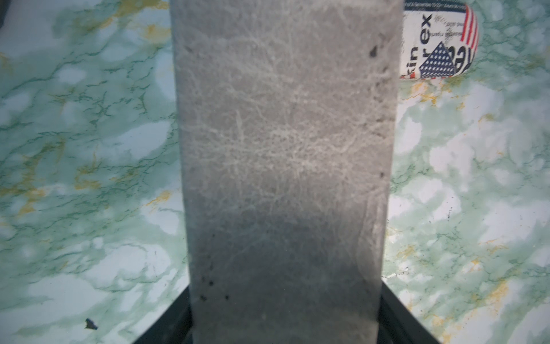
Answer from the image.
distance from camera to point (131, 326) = 16.4 cm.
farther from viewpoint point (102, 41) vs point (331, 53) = Point (102, 41).
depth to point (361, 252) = 6.4 cm.
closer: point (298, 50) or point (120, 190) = Point (298, 50).
